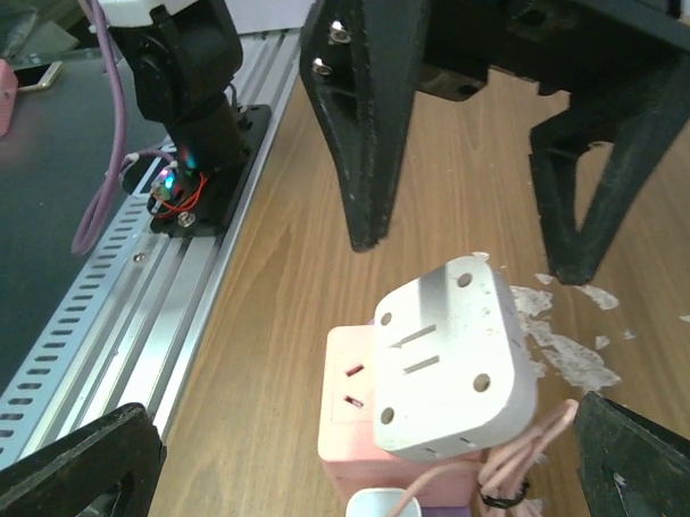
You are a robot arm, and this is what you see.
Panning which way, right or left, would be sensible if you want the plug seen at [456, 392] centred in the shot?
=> Right
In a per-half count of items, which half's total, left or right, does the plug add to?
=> Right
